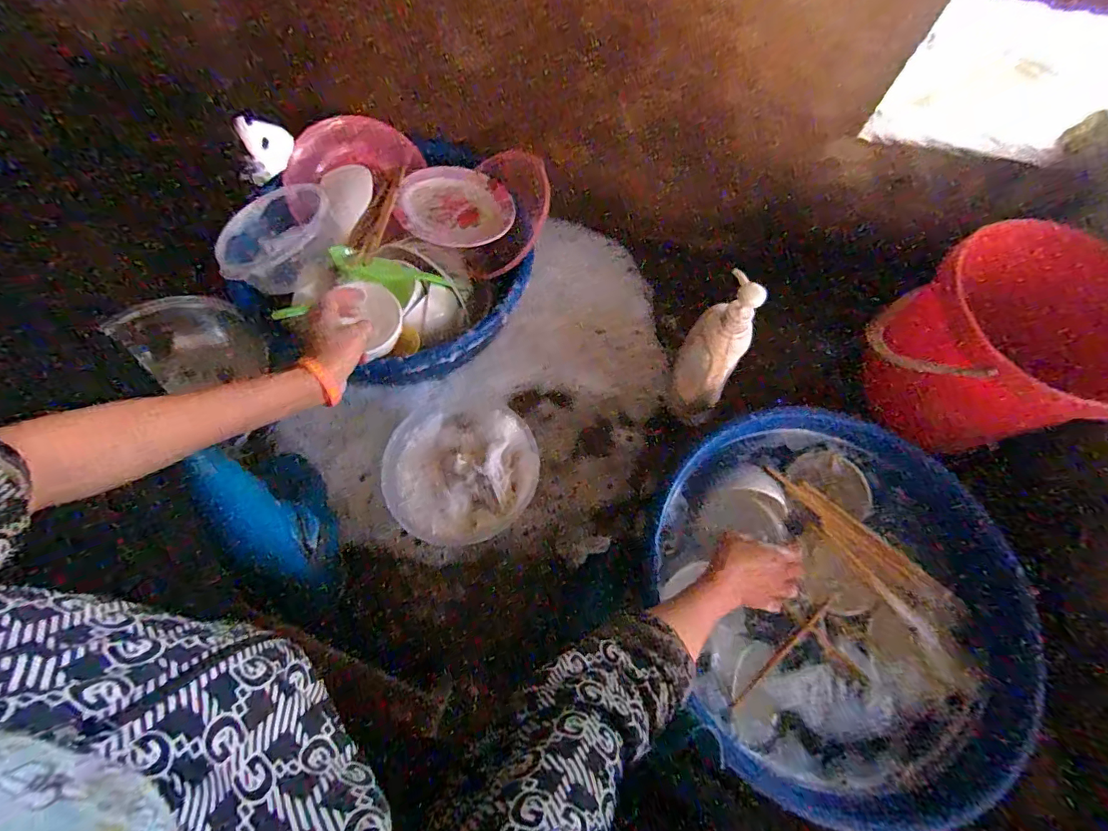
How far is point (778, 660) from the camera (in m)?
0.570
